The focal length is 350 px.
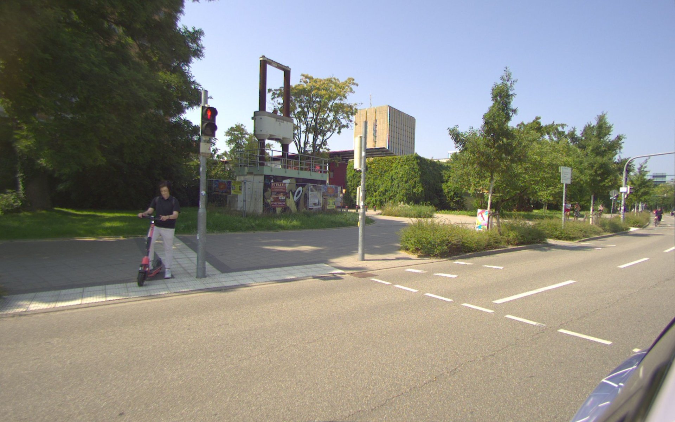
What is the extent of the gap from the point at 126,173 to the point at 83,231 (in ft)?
31.4

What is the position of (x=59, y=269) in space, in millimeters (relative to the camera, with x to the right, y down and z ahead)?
(-5380, 1191, 6870)

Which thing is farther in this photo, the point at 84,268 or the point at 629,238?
the point at 629,238

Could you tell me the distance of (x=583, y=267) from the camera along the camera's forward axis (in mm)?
8724

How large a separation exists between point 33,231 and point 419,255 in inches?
445

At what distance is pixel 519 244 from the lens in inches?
497

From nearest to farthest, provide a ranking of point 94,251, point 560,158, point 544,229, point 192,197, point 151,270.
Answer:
point 151,270
point 94,251
point 544,229
point 192,197
point 560,158

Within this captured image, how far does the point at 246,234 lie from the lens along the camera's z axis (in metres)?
12.6

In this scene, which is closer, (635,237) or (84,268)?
(84,268)

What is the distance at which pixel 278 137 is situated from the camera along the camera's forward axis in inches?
1011

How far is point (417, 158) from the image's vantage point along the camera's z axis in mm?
36842

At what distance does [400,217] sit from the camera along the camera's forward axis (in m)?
25.0

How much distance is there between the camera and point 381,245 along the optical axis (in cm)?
1135

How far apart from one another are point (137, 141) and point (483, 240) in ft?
41.5

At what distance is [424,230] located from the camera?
10.7 m

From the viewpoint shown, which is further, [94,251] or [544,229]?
[544,229]

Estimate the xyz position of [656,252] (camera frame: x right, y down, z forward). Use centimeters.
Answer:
(1085, 147, 1171)

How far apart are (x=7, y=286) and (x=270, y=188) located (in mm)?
12796

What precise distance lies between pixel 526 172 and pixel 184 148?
103ft

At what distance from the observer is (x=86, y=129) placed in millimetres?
11178

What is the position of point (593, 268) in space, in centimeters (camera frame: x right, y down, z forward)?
(628, 144, 842)

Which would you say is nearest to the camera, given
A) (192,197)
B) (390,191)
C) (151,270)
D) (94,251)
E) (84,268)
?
(151,270)

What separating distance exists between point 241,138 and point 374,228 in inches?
1394
